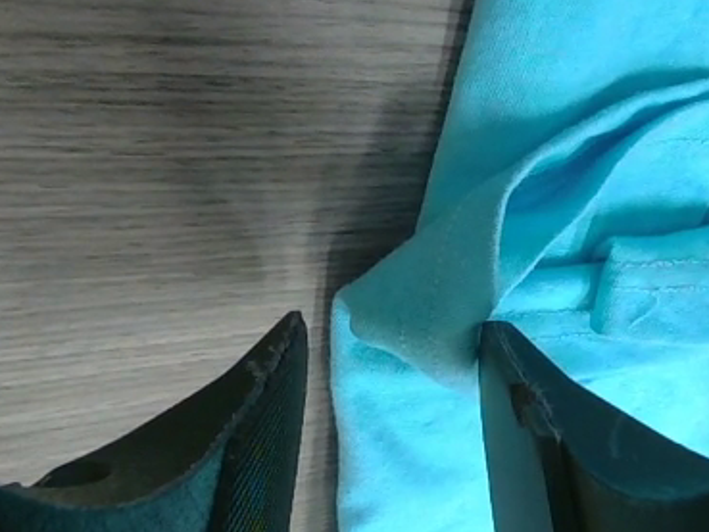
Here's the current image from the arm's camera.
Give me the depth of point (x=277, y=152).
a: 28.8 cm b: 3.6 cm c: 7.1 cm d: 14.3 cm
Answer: d: 14.3 cm
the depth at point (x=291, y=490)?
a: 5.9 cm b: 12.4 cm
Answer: b: 12.4 cm
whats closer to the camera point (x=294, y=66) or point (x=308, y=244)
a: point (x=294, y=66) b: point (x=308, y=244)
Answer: a: point (x=294, y=66)
